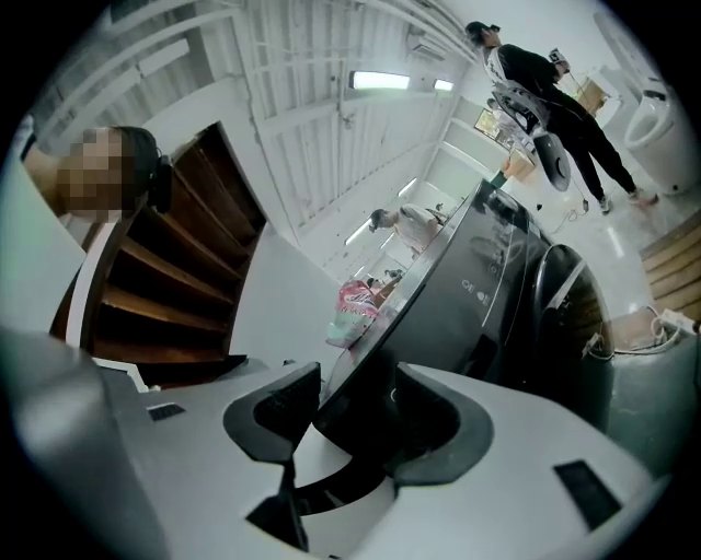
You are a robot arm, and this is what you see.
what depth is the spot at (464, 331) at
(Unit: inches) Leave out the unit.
6.6
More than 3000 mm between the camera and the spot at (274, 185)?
No
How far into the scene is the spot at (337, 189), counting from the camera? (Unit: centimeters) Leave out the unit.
284.4
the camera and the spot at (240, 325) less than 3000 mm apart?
Yes
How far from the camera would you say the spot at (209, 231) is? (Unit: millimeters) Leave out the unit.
1132
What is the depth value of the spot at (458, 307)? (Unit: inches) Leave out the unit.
7.1
